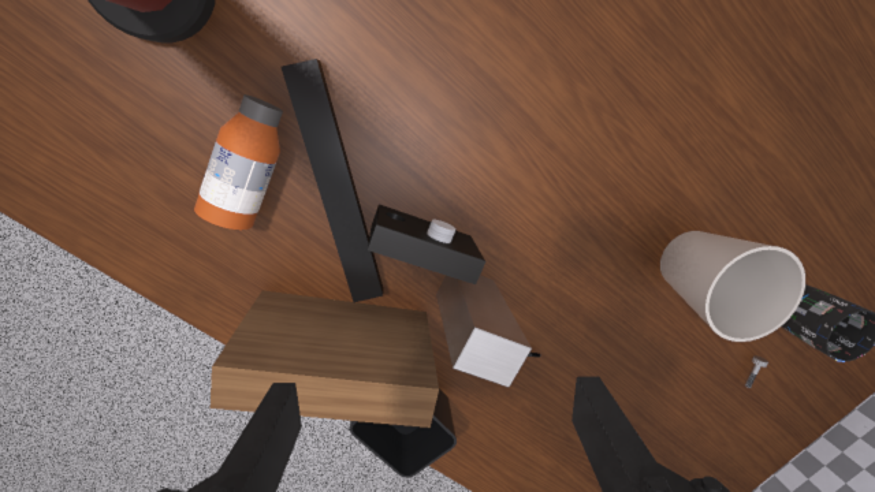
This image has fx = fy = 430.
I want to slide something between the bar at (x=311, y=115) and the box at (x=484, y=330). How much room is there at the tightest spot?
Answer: About 5.3 cm.
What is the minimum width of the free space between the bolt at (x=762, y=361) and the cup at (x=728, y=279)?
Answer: About 12.4 cm.
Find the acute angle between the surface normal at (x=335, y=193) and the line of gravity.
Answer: About 0°.
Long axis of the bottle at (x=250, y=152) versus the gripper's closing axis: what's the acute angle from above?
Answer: About 64°.
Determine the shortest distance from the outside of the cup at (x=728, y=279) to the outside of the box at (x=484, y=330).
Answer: About 16.3 cm.
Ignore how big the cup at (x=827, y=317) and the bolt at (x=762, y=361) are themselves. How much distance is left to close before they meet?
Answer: About 4.8 cm.
